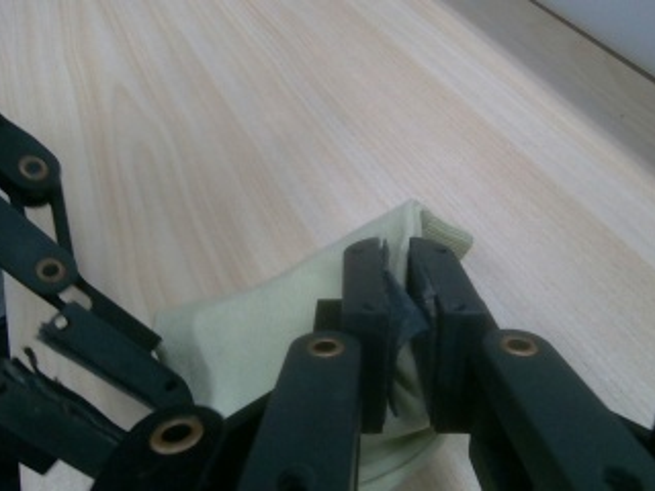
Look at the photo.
Given 9 cm, is the cloth located at <258, 328> nearer the camera than that? Yes or no?
=> no
Is the spot at <391, 78> nearer to the camera than the spot at <602, 336>, or the other way round? Use a full sentence.
=> Of the spot at <391, 78> and the spot at <602, 336>, the one nearer the lens is the spot at <602, 336>.
What's the spatial distance between the spot at <602, 336> and the cloth located at <258, 328>? Use a full sentence.
=> The spot at <602, 336> and the cloth located at <258, 328> are 9.5 cm apart.
How far does the spot at <592, 64> lie from the point of view of this shot? Tell me briefly.
=> The depth at the spot at <592, 64> is 17.2 cm.
Can you tell me whether the spot at <590, 295> or the spot at <613, 23> is closer to the camera? Use a full sentence.
=> For the spot at <590, 295> versus the spot at <613, 23>, closer to the camera is the spot at <590, 295>.
In three-dimensional space, how far apart are the spot at <613, 23> and the spot at <391, 78>? Use a full sentence.
=> Measured point to point, the spot at <613, 23> and the spot at <391, 78> are 8.6 cm apart.
In this picture, how far from the camera is the spot at <269, 176>? Tell me briefly.
=> The depth at the spot at <269, 176> is 17.8 cm.
Is distance camera to the spot at <633, 375> smaller than 20 cm? Yes or no?
=> yes
